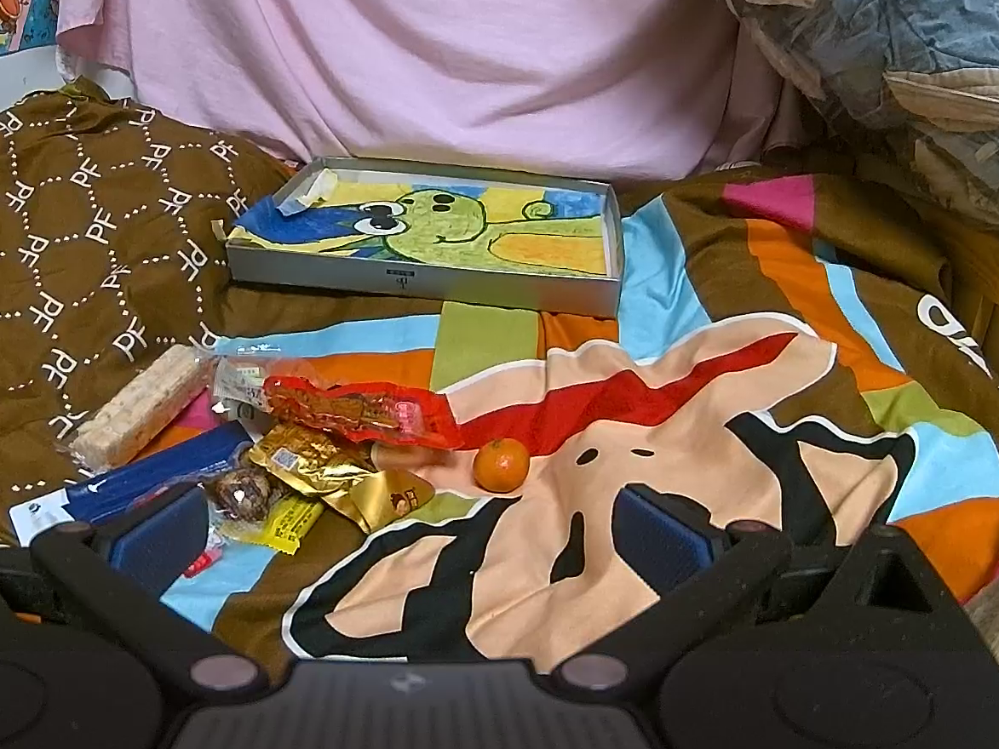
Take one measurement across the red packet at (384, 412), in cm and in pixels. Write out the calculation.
Actual size: about 13.2 cm
Edge pixels: (266, 401), (455, 420)
Size in the image = sqrt((455 - 266)^2 + (420 - 401)^2) = 190 px
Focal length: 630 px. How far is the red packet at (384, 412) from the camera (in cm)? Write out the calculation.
Depth = focal length * actual size / size in the image = 630 * 13.2 / 190 = 43.8 cm
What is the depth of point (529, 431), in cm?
43.7
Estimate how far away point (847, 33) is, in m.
0.388
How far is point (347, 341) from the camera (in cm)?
51.3
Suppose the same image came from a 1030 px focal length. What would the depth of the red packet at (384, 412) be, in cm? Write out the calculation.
Depth = focal length * actual size / size in the image = 1030 * 13.2 / 190 = 71.6 cm
